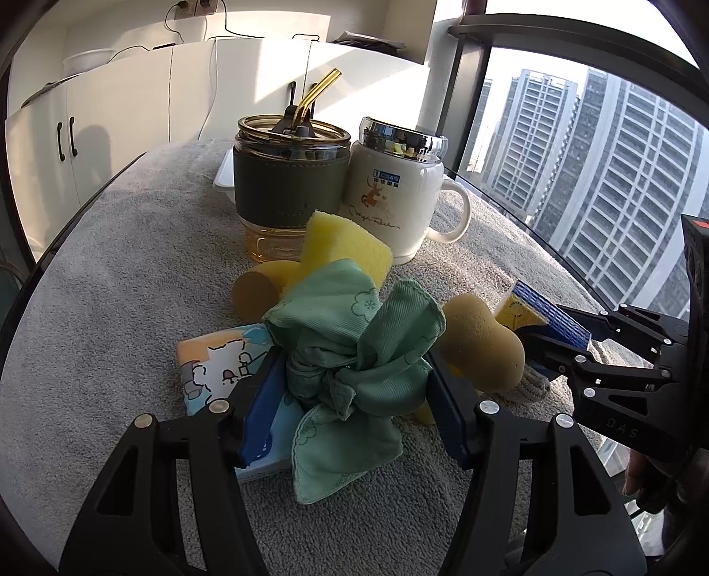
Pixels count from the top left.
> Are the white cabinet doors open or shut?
The white cabinet doors are shut.
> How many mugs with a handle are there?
Just one.
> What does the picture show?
A black gripper holds a bunched green cloth over a grey fabric surface with sponges, printed packs, a jar and a mug, beside a window facing tall buildings.
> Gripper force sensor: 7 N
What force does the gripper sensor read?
7 N
> When you look at this photo, can you tell me which of the two, the bunched green cloth at (355, 350) or the white lidded mug at (395, 195), is positioned farther away from the camera that took it?
The white lidded mug
